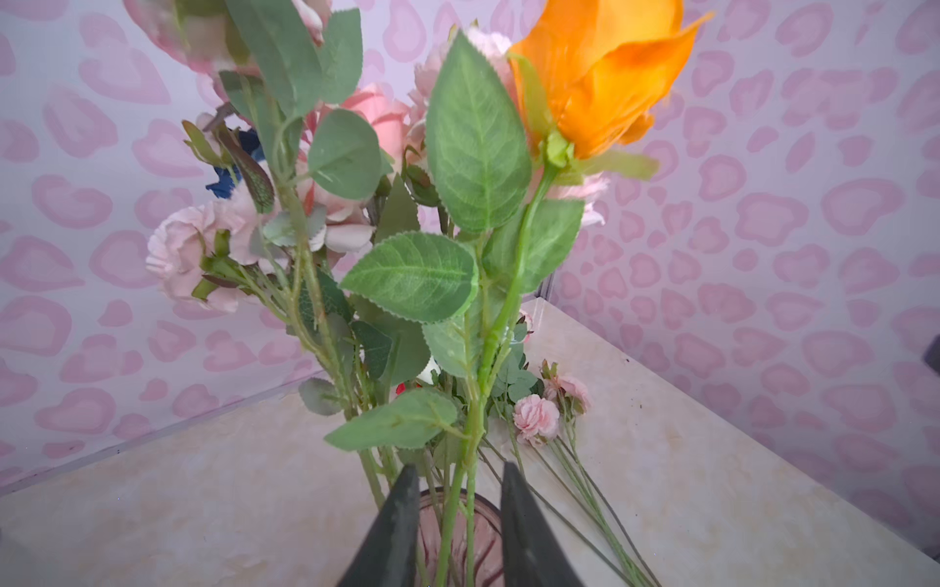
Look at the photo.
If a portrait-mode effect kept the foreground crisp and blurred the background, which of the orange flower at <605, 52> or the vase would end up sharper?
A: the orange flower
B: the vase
A: the orange flower
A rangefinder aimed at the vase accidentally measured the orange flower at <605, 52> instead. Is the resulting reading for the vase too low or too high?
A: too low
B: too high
A: too low
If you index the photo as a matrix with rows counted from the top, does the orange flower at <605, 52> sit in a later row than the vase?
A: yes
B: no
B: no
